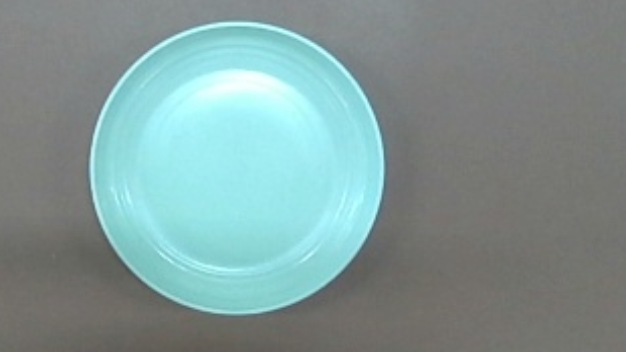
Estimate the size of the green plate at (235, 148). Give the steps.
Physical span: about 19.6 cm
Opposite edges: (91, 167), (382, 167)
Span in the image = 382 - 91 = 291 px
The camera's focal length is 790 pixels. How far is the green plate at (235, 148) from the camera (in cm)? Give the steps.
Distance from the camera = focal length * physical span / span in the image = 790 * 19.6 / 291 = 53.2 cm
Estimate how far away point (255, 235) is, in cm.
55.1
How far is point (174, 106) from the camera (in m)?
0.537
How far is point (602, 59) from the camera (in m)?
0.537
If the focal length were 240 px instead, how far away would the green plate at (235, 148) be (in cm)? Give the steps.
Distance from the camera = focal length * physical span / span in the image = 240 * 19.6 / 291 = 16.2 cm
